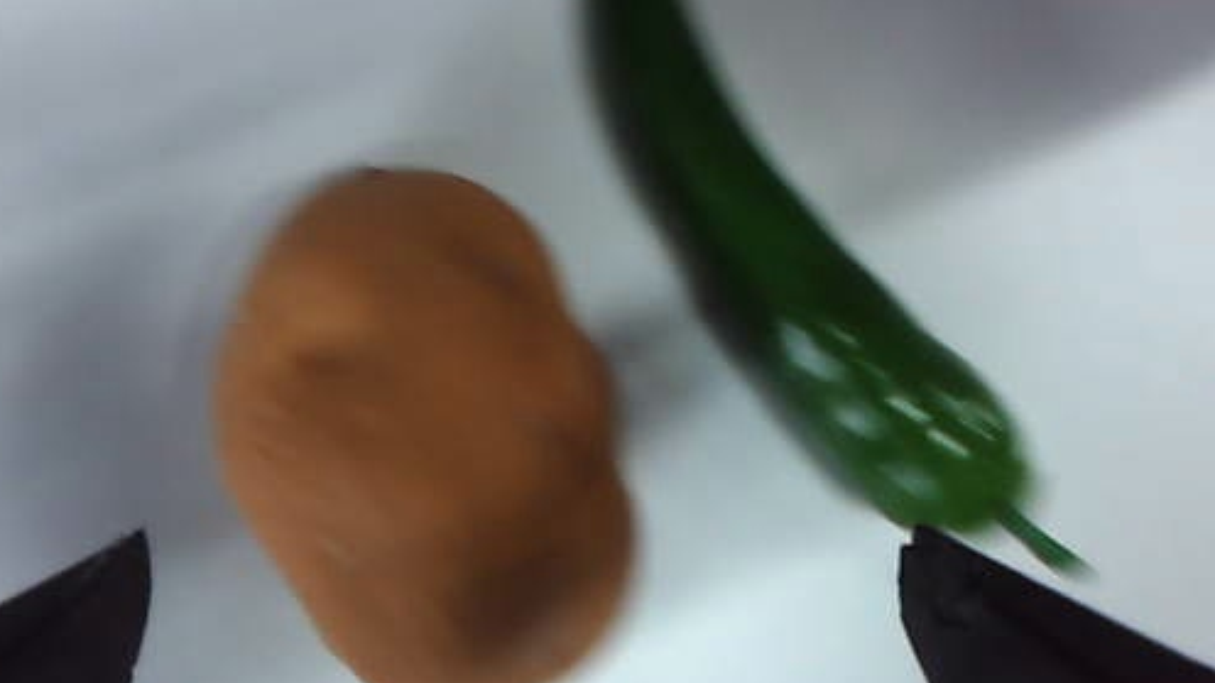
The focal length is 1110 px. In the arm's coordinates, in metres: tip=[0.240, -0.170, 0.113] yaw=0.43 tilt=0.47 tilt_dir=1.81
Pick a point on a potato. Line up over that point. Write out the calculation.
Potato: at (417, 405)
Going straight down, the gripper lands at: (512, 551)
Error right in the picture ≈ -0.014 m
Error up in the picture ≈ 0.021 m
Picture right, in the arm's axes = (cos(yaw), sin(yaw)) = (cos(0.43), sin(0.43)) = (0.909, 0.417)
Picture up, in the arm's axes = (-sin(yaw), cos(yaw)) = (-0.417, 0.909)
Move = error right · picture right + error up · picture up = -0.014 · (0.909, 0.417) + 0.021 · (-0.417, 0.909) = (-0.021, 0.013) m
Target = tip + move = (0.240, -0.170) + (-0.021, 0.013) = (0.219, -0.157) m
Distance to move = √((-0.021)² + 0.013²) = 0.025 m
Lined up already (within 0.02 m)? 0.025 ≥ 0.02, so no
